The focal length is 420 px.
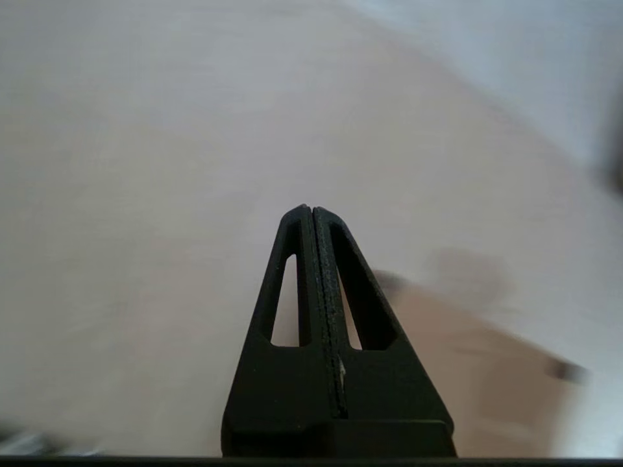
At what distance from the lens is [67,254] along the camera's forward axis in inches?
19.32

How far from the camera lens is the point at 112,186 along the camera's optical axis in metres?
0.51

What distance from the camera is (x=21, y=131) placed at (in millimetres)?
473

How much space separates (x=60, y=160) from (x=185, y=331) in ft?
0.88

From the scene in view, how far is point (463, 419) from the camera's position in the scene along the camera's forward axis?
525 millimetres

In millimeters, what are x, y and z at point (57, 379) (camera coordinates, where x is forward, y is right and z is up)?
(482, -309, -177)

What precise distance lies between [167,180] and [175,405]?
0.29 metres

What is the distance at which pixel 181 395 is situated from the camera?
54.0 centimetres

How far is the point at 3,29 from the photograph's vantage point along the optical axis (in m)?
0.47

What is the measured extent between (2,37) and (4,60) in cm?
2.7

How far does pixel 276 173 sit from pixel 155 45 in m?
0.22

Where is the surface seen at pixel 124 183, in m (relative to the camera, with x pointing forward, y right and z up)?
(0.519, -0.239, 0.063)

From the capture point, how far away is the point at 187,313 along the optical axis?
0.55 meters

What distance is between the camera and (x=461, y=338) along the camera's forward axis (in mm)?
531
